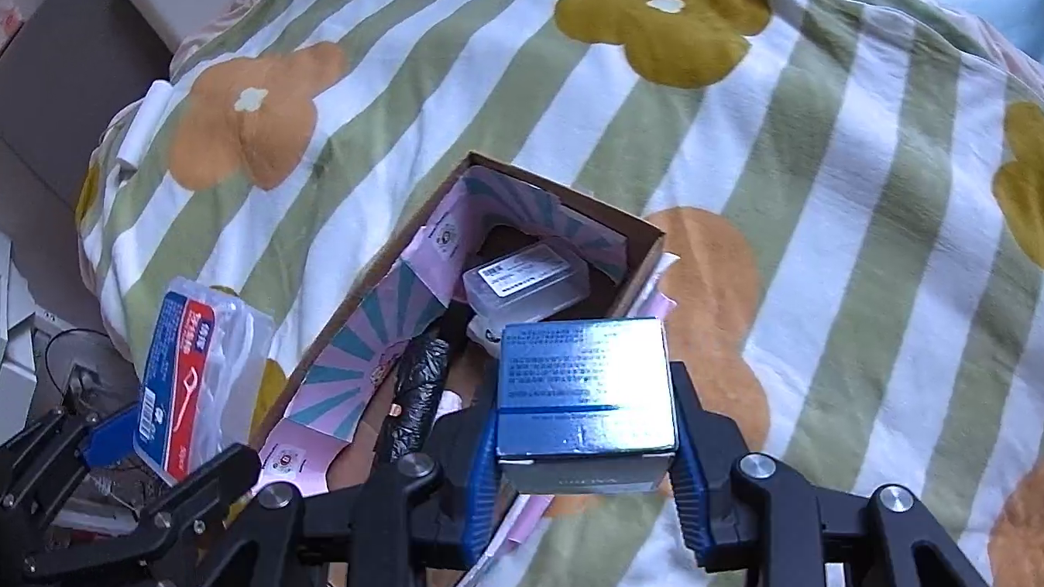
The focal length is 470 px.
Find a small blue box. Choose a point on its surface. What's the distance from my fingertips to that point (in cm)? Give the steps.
Where the fingertips would meet: pixel (585, 385), depth ≈ 12.9 cm
Small blue box: pixel (587, 406), depth ≈ 9.3 cm
Ahead = object depth − fingertip depth = 9.3 − 12.9 = -3.6 cm
Right of the fingertips ≈ 0.0 cm
Down from the fingertips ≈ -0.6 cm
Straight-line distance = √(ahead² + right² + down²) = √((-3.6)² + 0.0² + (-0.6)²) = 3.6 cm
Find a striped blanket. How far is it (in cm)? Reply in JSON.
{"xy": [918, 281], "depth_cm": 36.3}
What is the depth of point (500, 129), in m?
0.47
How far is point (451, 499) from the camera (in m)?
0.07
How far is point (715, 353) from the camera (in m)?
0.37
